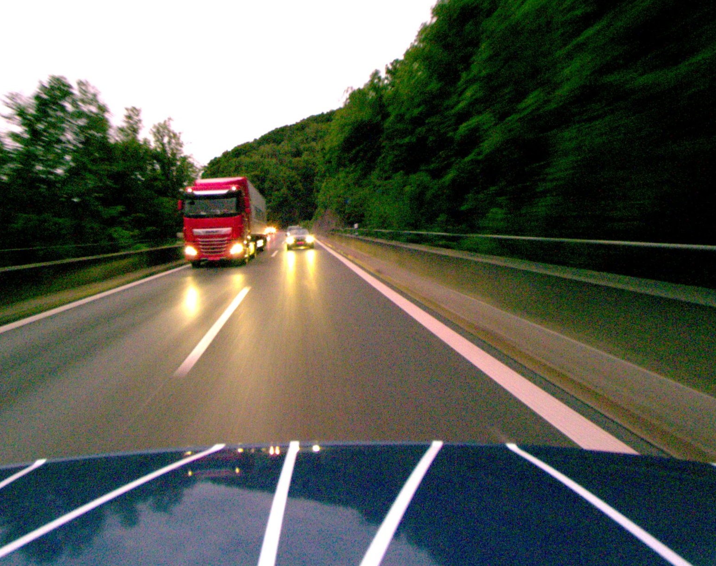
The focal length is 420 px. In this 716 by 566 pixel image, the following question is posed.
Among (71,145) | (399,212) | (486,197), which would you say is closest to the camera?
(486,197)

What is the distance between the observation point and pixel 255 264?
731 inches

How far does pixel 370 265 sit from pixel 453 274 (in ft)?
21.0

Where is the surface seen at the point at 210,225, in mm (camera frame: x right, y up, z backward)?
(-6082, 2301, -16467)

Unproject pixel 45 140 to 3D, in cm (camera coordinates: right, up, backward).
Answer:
(-3373, 1511, -3976)

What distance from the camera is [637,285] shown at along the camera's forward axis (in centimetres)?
1035

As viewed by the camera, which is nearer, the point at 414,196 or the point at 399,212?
the point at 414,196

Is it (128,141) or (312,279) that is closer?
(312,279)

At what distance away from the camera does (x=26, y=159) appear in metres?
34.4

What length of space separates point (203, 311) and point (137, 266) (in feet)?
26.1

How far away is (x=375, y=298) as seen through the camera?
9581 mm

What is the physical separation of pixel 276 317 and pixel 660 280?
25.9 ft

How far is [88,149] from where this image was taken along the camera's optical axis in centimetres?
3876

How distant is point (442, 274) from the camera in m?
9.27

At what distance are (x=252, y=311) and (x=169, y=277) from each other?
7.80 meters

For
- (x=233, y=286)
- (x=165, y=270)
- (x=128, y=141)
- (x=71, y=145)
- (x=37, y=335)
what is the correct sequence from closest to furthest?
(x=37, y=335) → (x=233, y=286) → (x=165, y=270) → (x=71, y=145) → (x=128, y=141)

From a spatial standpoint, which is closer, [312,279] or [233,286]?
[233,286]

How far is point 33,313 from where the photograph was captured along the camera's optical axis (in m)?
7.64

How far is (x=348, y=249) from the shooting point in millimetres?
23234

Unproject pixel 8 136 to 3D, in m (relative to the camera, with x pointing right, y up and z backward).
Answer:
(-36.81, 15.17, -38.26)

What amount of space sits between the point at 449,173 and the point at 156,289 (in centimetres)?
2823

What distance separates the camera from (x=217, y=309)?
8.74 meters

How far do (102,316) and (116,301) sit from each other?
6.13 feet
